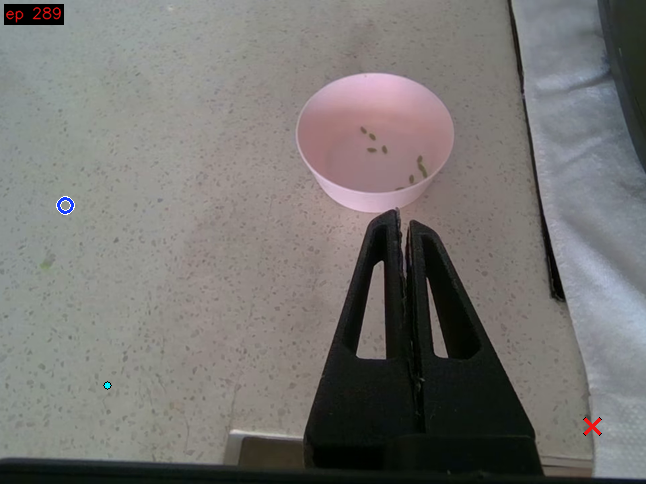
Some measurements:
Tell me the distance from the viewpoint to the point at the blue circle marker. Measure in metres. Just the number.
0.361
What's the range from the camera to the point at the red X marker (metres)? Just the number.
0.254
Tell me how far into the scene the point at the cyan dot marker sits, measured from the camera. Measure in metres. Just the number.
0.288
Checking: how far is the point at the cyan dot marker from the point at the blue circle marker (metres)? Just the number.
0.156
